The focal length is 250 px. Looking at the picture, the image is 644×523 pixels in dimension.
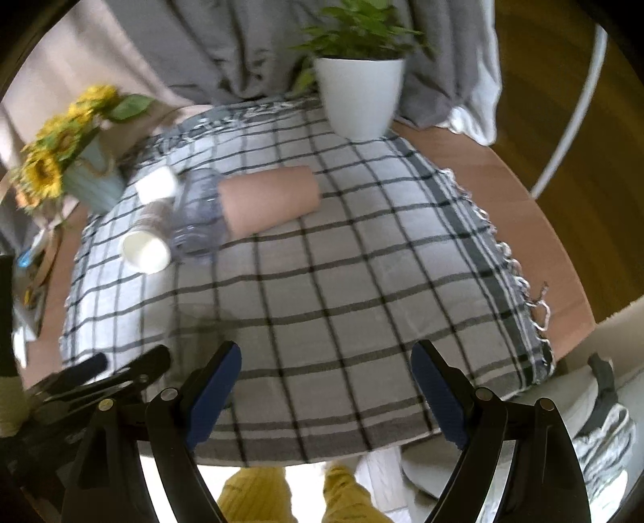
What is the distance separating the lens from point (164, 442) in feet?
0.153

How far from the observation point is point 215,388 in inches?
3.20

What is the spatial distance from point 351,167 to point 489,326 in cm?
28.1

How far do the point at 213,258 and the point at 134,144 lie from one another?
450 mm

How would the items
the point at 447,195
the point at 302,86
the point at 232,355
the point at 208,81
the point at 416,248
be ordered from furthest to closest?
the point at 302,86 → the point at 208,81 → the point at 447,195 → the point at 416,248 → the point at 232,355

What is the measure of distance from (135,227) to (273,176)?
18.4 centimetres

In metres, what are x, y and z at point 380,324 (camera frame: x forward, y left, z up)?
(0.234, -0.053, -0.047)

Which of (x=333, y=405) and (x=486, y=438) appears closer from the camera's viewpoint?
(x=486, y=438)

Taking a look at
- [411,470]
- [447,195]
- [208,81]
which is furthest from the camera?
[411,470]

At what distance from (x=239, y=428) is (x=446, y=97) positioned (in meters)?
0.569

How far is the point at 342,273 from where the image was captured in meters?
0.262

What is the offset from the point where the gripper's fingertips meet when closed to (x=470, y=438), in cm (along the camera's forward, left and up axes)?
(-7.7, -4.2, -1.2)

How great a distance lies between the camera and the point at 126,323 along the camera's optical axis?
0.251 meters

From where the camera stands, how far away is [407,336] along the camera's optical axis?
22.6 cm

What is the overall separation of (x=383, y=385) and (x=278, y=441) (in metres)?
0.111

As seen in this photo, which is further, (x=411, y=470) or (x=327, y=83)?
(x=411, y=470)

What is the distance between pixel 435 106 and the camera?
0.345m

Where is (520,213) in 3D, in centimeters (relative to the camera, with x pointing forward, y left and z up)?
(29.3, -30.8, 10.0)

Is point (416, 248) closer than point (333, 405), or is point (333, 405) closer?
point (333, 405)

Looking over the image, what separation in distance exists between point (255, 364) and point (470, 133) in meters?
0.545

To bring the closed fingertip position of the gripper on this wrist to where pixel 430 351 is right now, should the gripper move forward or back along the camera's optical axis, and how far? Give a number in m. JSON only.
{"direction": "back", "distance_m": 0.033}

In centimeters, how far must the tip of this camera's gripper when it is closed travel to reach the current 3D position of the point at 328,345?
10.3

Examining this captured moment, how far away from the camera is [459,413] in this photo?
63 mm

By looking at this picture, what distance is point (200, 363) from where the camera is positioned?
22.7 cm

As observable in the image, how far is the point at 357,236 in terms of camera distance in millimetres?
282

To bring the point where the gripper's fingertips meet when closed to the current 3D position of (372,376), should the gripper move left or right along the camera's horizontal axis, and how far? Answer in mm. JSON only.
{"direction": "right", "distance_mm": 43}

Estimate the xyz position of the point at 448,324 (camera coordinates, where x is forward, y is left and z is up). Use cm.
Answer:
(22.7, -12.5, -4.8)
